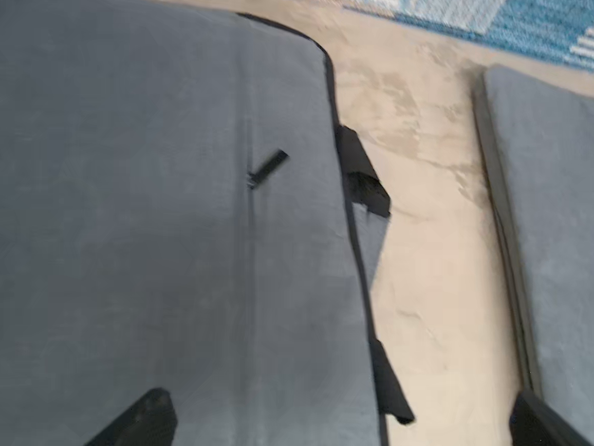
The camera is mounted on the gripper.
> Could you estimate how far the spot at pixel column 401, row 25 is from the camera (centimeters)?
38.4 cm
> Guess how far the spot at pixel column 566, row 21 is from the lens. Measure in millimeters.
393 mm
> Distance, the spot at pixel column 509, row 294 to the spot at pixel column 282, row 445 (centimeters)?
20.7 cm
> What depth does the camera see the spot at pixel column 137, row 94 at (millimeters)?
241 mm
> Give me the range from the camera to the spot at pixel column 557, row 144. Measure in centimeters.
29.4 cm
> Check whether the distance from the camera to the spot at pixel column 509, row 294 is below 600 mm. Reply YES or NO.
YES
